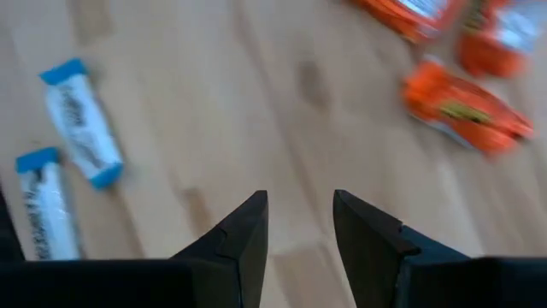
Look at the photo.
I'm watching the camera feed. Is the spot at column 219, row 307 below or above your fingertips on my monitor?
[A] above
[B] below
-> B
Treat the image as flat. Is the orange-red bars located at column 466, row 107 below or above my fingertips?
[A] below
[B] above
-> B
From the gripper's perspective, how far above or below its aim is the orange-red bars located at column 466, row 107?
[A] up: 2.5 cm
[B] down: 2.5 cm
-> A
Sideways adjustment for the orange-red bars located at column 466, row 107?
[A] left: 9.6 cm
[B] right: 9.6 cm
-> B
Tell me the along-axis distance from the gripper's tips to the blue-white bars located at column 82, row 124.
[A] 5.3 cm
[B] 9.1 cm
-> B
